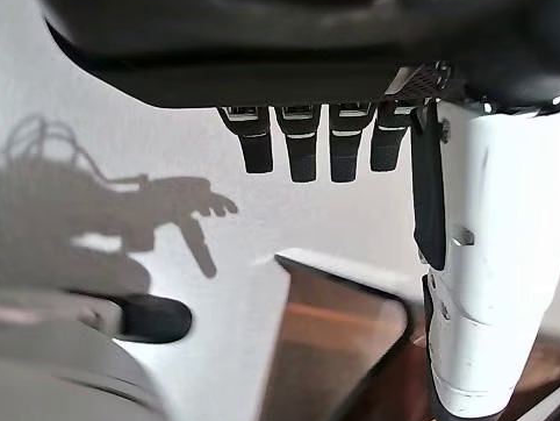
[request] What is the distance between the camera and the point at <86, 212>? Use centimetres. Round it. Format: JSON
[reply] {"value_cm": 56}
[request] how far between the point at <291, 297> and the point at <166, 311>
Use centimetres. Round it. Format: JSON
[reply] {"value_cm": 20}
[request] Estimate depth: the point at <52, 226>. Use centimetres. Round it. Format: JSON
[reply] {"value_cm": 55}
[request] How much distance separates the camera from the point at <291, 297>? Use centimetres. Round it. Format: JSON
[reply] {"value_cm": 65}
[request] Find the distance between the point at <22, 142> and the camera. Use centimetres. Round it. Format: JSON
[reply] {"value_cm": 55}
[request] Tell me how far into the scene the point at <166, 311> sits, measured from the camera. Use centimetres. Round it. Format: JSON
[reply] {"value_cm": 54}
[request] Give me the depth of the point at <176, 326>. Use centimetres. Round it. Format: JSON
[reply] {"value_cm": 55}
